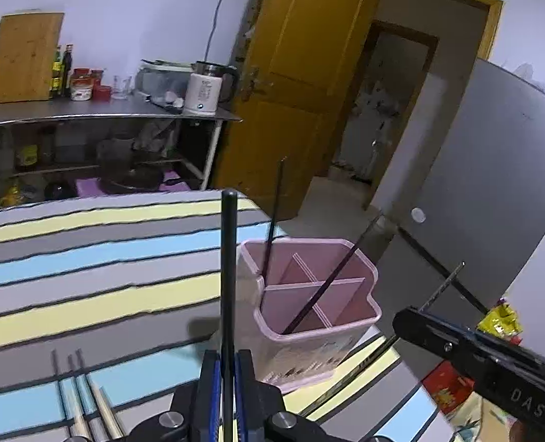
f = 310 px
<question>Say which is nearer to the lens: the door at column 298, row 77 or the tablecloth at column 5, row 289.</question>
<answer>The tablecloth</answer>
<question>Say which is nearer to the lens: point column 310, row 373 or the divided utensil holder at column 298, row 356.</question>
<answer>The divided utensil holder at column 298, row 356</answer>
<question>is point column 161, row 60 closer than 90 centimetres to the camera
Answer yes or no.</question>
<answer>No</answer>
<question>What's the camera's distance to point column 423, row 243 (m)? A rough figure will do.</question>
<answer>Roughly 1.08 metres</answer>
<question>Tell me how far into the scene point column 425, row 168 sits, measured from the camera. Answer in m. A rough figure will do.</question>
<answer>Roughly 2.66 metres</answer>
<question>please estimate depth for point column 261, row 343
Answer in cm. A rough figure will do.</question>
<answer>Roughly 25 centimetres</answer>
